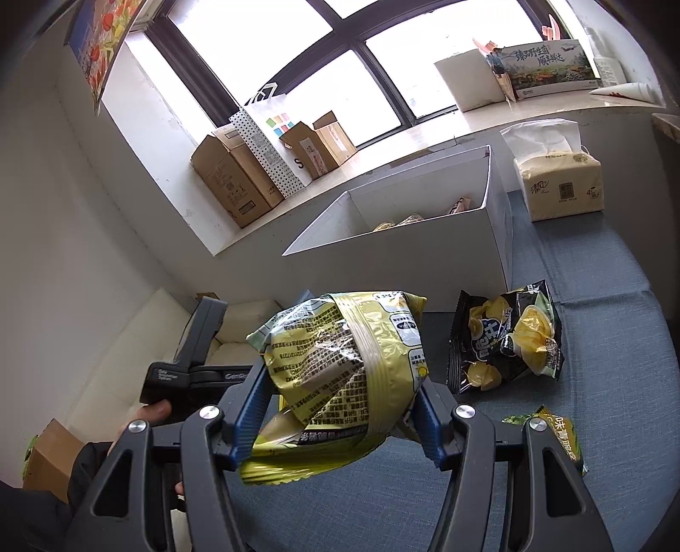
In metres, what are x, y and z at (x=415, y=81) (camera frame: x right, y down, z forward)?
(0.300, -0.799, 0.706)

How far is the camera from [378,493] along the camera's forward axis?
0.561ft

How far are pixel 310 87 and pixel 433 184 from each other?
2.937 feet

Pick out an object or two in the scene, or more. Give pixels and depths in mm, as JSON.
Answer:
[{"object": "green snack bag", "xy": [344, 382], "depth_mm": 87}, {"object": "white box", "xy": [408, 254], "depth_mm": 254}]

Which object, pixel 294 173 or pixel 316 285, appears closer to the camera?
pixel 316 285

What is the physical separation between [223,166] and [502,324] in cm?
100.0

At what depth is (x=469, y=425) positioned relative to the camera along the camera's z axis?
0.214ft

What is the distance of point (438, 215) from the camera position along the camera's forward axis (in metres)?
0.406

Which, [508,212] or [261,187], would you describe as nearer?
[508,212]

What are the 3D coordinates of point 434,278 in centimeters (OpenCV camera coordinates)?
(10.4, -1.6, 25.8)

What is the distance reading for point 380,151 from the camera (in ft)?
2.135

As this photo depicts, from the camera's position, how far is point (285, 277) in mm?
859

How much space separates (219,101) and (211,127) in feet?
0.523

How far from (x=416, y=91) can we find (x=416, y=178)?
0.698 meters

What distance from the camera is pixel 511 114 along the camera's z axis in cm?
33.2

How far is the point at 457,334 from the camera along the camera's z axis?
0.233m

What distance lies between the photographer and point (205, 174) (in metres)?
0.897

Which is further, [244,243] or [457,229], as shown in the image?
[244,243]
